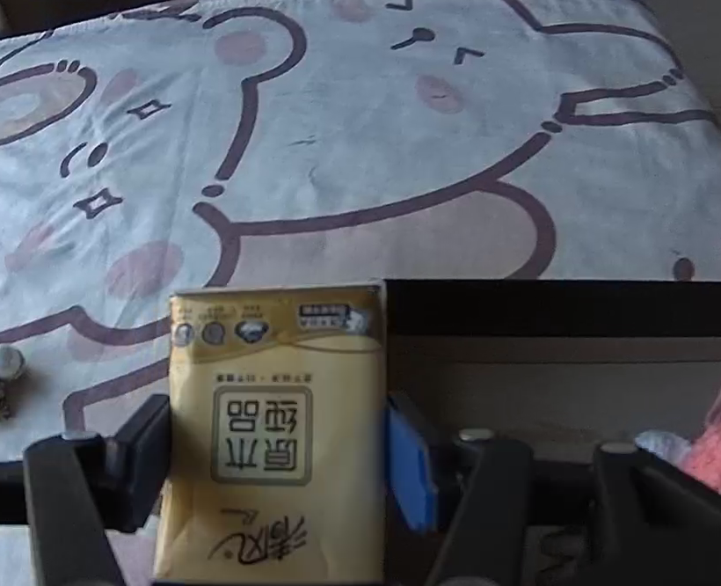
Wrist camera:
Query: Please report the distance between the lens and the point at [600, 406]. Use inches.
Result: It's about 11.7 inches away.
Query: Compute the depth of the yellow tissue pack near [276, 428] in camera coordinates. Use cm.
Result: I'd estimate 12.4 centimetres.
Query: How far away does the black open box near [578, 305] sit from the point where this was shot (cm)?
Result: That's 27.4 centimetres.
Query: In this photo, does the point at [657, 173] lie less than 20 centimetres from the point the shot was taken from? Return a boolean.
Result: False
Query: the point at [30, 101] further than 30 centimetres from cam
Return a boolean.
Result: True
